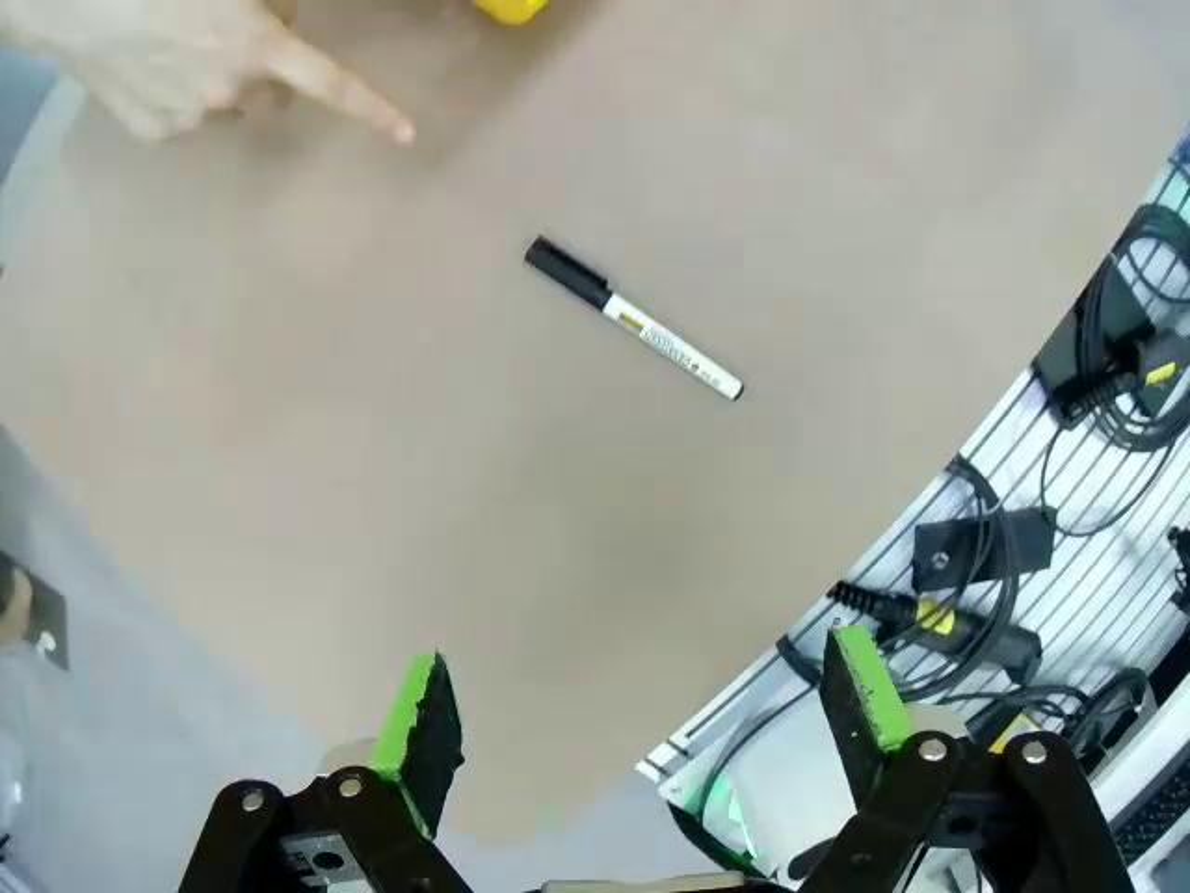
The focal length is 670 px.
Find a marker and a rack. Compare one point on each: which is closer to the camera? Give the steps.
Marker: pixel (633, 317), depth ≈ 35.5 cm
Rack: pixel (1105, 592), depth ≈ 57.1 cm
Depths: 35.5 < 57.1
Closer: marker
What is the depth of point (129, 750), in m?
1.53
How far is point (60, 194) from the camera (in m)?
0.33
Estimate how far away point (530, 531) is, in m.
0.40
